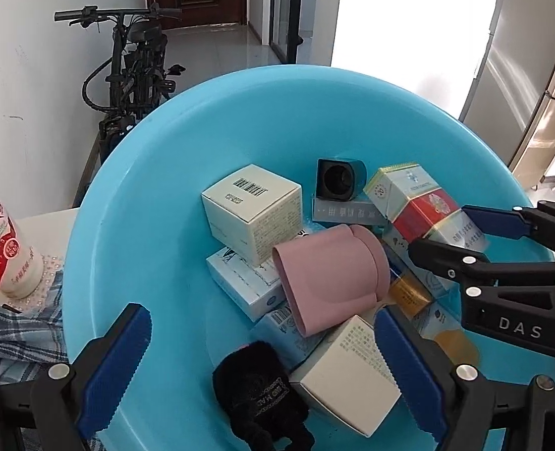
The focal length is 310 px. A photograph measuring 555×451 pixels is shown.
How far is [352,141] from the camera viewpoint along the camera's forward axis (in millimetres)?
240

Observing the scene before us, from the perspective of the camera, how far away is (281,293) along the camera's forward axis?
0.210 metres

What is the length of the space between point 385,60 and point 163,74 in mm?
1255

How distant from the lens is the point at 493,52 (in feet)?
3.961

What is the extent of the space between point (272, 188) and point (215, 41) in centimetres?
335.6

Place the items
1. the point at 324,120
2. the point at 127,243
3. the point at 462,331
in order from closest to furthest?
1. the point at 127,243
2. the point at 462,331
3. the point at 324,120

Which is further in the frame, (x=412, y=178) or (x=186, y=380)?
(x=412, y=178)

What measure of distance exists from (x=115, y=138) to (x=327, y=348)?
114.4 centimetres

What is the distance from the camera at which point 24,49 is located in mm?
715

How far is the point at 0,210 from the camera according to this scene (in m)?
0.196

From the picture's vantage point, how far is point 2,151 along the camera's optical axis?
0.675 meters

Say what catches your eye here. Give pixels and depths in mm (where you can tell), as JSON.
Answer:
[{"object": "black cap", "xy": [339, 179], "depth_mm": 229}, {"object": "black scrunchie", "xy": [264, 411], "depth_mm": 159}, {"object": "pink cup", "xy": [332, 280], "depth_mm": 192}, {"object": "bicycle", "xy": [132, 73]}, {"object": "blue basin", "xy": [163, 184], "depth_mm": 170}, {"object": "pack", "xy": [420, 204], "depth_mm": 183}]

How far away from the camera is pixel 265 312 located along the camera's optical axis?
206 mm

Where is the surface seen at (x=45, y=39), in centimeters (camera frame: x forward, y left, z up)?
(85.5, 97.3, 79.1)

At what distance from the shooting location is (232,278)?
213 millimetres

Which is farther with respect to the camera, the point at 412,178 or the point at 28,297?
the point at 28,297

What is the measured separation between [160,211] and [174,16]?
1167 millimetres

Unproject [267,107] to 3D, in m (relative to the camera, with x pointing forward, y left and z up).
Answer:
(0.209, 0.006, 0.084)
